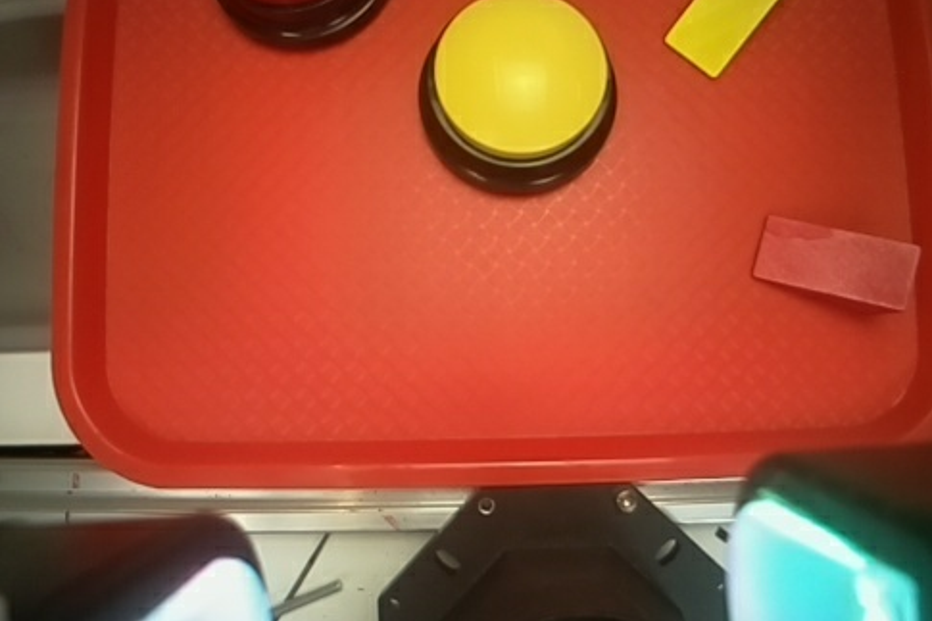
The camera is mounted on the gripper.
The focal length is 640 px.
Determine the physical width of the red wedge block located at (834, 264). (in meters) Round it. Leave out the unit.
0.03

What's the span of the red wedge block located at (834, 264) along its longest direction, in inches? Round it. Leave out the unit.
3

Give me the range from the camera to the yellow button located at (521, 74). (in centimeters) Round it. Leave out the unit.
26

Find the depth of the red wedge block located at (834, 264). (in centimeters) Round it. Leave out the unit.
28

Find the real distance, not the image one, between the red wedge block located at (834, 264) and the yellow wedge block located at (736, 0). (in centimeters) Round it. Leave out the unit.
13

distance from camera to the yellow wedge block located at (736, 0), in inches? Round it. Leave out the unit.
11

